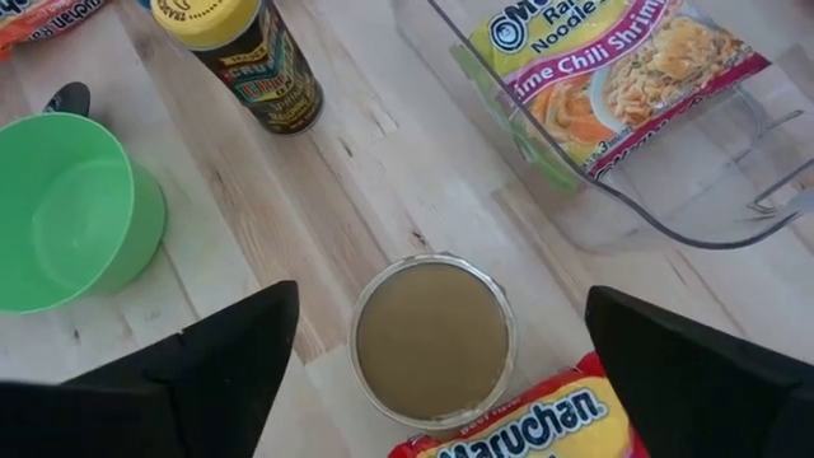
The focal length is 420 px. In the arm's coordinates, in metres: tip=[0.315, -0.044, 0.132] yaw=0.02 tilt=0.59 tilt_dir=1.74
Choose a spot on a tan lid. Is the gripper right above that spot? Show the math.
Tan lid: pixel (433, 337)
Where the gripper would land: (448, 307)
Offset right in the image: about -0.005 m
Offset up in the image: about -0.010 m
Image right, in the arm's axes = (cos(yaw), sin(yaw)) = (cos(0.02), sin(0.02)) = (1.000, 0.020)
Image up, in the arm's axes = (-sin(yaw), cos(yaw)) = (-0.020, 1.000)
Move = offset right * image right + offset up * image up = -0.005 * (1.000, 0.020) + (-0.010) * (-0.020, 1.000) = (-0.005, -0.010) m
Target = tip + move = (0.315, -0.044) + (-0.005, -0.010) = (0.310, -0.054) m
Distance to move = sqrt((-0.005)^2 + (-0.010)^2) = 0.011 m
Lined up (within 0.02 m)? 0.011 < 0.02, so yes
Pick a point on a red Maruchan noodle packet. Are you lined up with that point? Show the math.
Red Maruchan noodle packet: pixel (534, 426)
Where the gripper would land: (448, 307)
Offset right in the image: about 0.039 m
Offset up in the image: about -0.051 m
Image right, in the arm's axes = (cos(yaw), sin(yaw)) = (cos(0.02), sin(0.02)) = (1.000, 0.020)
Image up, in the arm's axes = (-sin(yaw), cos(yaw)) = (-0.020, 1.000)
Move = offset right * image right + offset up * image up = 0.039 * (1.000, 0.020) + (-0.051) * (-0.020, 1.000) = (0.040, -0.050) m
Target = tip + move = (0.315, -0.044) + (0.040, -0.050) = (0.355, -0.094) m
Distance to move = sqrt(0.040^2 + (-0.050)^2) = 0.064 m
Lined up (within 0.02 m)? 0.064 >= 0.02, so no
